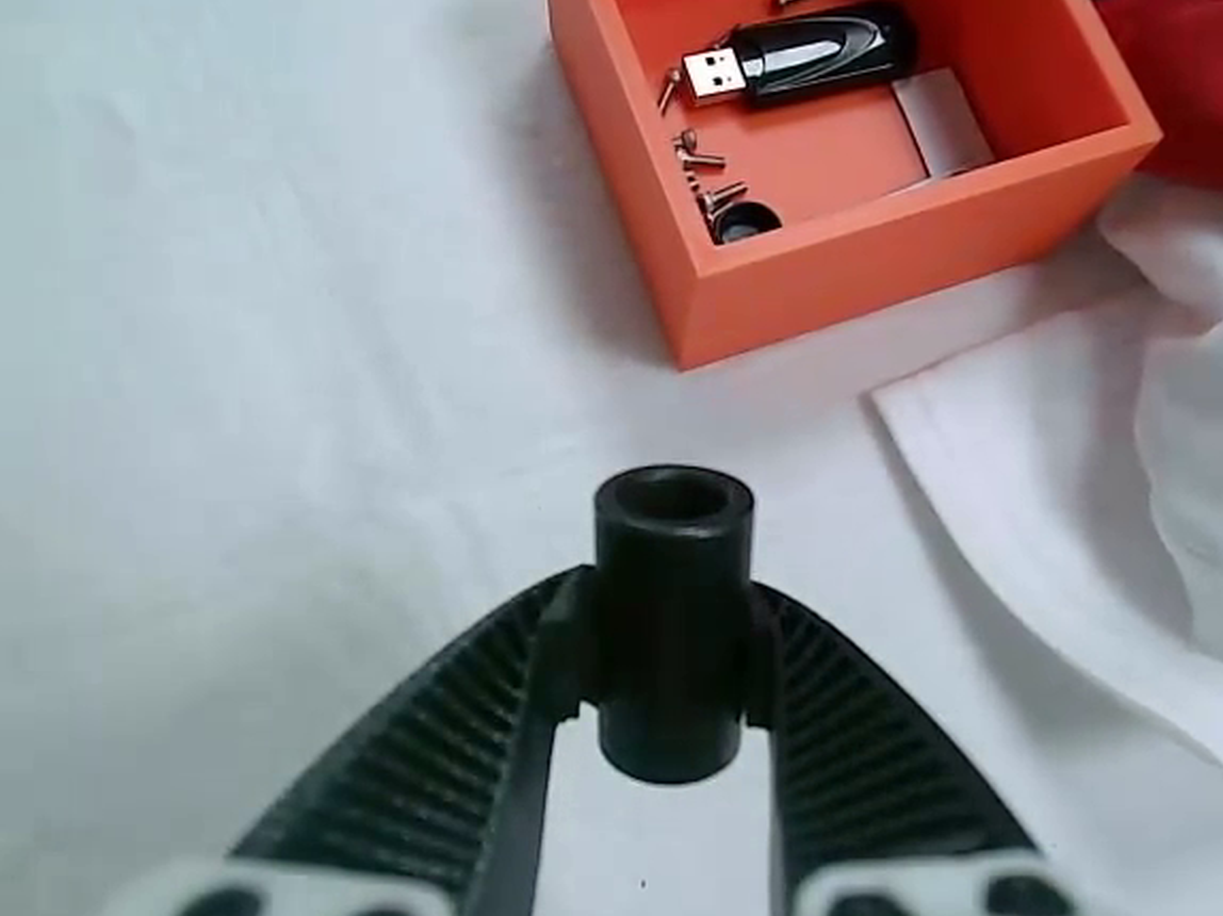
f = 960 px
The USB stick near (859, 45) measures 2 cm across.
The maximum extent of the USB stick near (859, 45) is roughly 6 cm.
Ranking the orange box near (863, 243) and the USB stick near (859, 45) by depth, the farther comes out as the USB stick.
